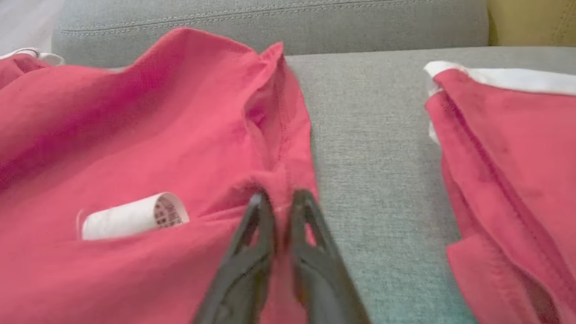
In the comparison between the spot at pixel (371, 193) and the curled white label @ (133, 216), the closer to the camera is the curled white label @ (133, 216).
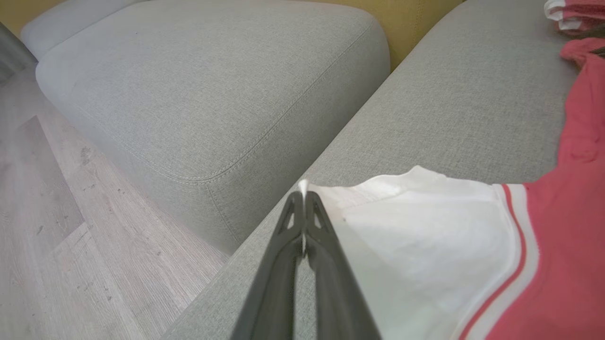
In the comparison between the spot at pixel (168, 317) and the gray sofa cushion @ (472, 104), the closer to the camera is the gray sofa cushion @ (472, 104).
